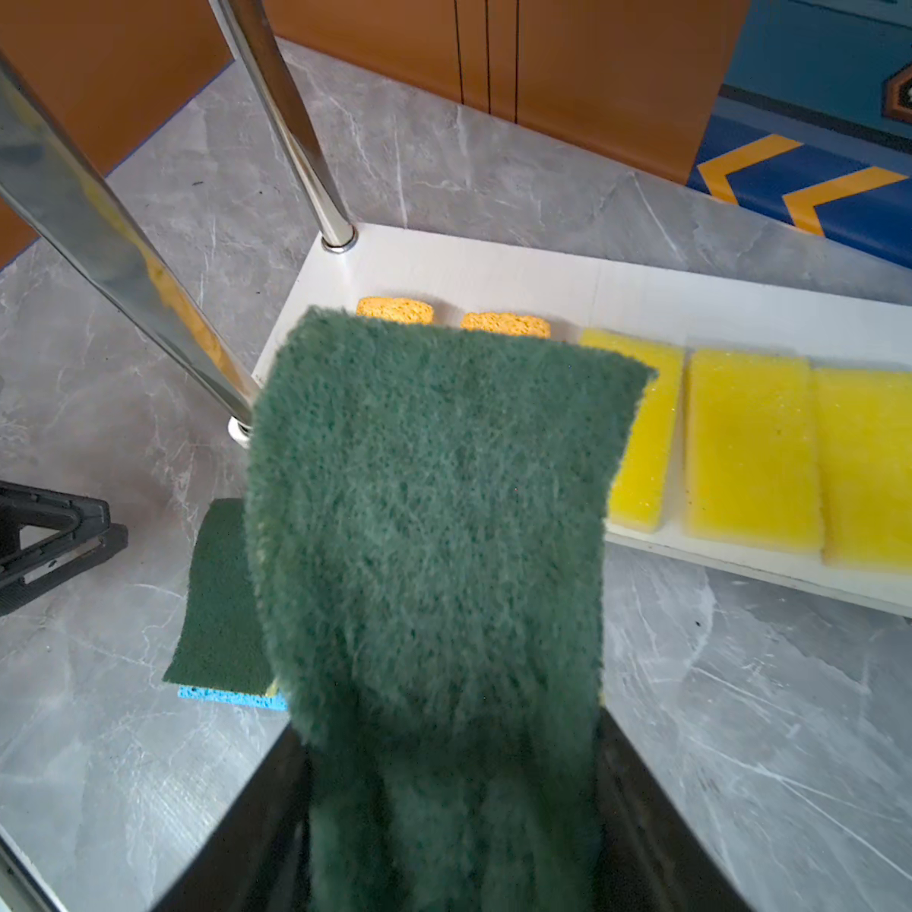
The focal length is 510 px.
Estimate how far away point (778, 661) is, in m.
0.334
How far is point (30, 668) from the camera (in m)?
0.376
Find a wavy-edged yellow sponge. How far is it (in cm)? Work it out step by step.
Position in the image: (896, 505)
Opposite edges: (894, 372), (904, 572)
Size in the image = √((904 - 894)² + (572 - 372)²) = 200 px
Real size ≈ 11.4 cm
Depth = focal length · real size / size in the image = 510 · 11.4 / 200 = 29.1 cm
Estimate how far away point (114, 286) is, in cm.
23.0
